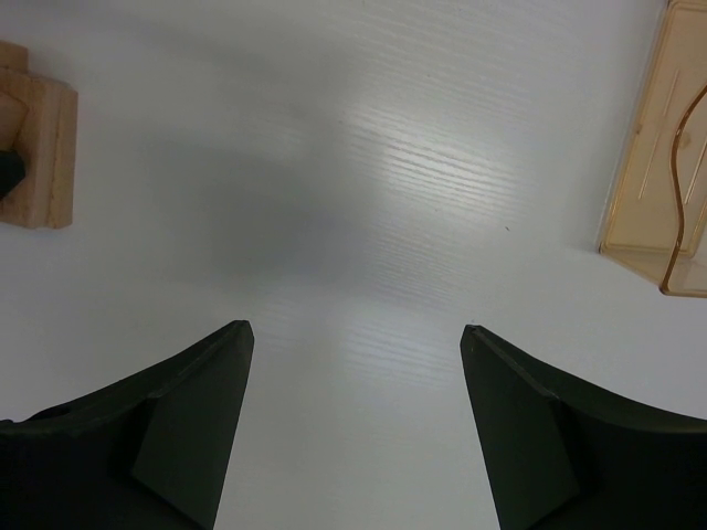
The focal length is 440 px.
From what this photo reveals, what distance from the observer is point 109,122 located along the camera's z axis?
235mm

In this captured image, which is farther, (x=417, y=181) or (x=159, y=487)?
(x=417, y=181)

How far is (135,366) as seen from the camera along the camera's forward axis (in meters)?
0.281

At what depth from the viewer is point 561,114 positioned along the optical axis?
0.254 metres

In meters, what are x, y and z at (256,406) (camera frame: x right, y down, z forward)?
(-0.072, 0.094, 0.298)

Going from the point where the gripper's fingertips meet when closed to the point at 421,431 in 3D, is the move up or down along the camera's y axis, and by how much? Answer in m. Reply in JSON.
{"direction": "down", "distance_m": 0.096}

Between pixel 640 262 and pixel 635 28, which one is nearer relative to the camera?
pixel 635 28

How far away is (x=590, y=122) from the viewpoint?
25.6cm

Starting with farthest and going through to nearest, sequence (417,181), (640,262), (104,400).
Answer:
1. (640,262)
2. (417,181)
3. (104,400)

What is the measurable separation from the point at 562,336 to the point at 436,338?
3.52 inches

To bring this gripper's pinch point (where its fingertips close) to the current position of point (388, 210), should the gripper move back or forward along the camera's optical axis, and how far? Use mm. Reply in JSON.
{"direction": "forward", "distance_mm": 114}

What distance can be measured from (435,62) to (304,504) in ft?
1.043

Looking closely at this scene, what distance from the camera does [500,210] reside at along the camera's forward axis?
0.269 metres

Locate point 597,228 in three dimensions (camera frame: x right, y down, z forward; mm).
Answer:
(152, -27, 278)

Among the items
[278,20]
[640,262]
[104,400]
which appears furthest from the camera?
[640,262]

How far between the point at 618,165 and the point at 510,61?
0.309ft

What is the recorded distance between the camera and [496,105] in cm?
24.9

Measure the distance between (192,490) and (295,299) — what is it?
0.181 metres

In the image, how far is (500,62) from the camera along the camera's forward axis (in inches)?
9.52

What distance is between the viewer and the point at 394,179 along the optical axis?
10.15 inches

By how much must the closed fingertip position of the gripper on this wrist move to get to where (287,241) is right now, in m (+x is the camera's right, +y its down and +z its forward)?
(-0.042, -0.039, 0.115)

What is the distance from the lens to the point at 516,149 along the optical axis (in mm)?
258

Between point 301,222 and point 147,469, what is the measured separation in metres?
0.195

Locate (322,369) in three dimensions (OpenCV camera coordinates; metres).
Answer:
(-0.027, 0.067, 0.293)

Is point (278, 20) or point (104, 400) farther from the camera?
point (278, 20)

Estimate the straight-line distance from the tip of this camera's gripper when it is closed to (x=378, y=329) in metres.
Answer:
0.140

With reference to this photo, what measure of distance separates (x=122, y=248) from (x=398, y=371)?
0.628ft
